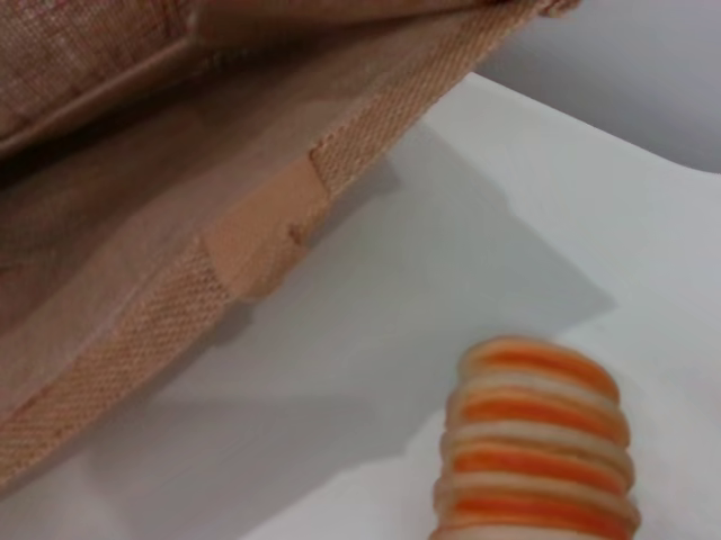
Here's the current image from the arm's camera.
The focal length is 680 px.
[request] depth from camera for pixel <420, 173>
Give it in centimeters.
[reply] 30.0 cm
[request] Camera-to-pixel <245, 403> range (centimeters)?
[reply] 23.8 cm
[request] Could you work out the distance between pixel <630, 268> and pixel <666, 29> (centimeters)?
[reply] 12.7 cm
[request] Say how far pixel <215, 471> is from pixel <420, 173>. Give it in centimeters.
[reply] 15.1 cm
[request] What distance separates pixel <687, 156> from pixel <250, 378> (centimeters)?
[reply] 23.4 cm
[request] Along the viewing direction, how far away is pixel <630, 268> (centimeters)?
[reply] 25.9 cm
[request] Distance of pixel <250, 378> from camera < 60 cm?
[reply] Yes
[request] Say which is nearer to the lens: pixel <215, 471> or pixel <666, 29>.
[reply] Pixel <215, 471>
